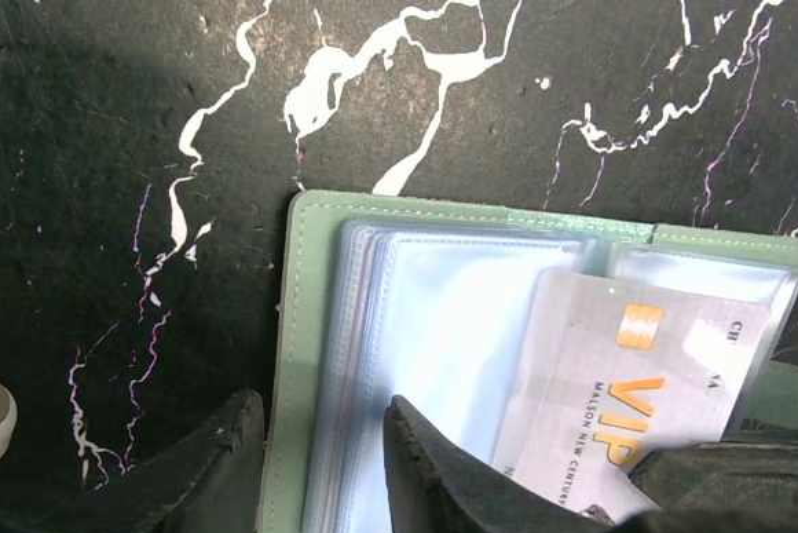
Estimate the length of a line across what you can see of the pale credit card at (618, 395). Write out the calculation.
Physical span ≈ 5.4 cm
Edges: (517, 369), (725, 423)
Span in pixels = √((725 - 517)² + (423 - 369)²) = 215 px
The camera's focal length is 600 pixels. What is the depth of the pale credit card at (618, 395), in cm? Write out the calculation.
Distance = focal length · physical span / span in pixels = 600 · 5.4 / 215 = 15.1 cm
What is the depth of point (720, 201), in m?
0.17
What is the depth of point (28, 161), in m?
0.12
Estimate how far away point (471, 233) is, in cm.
14.3
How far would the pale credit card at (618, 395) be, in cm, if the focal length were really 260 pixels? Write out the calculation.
Distance = focal length · physical span / span in pixels = 260 · 5.4 / 215 = 6.5 cm
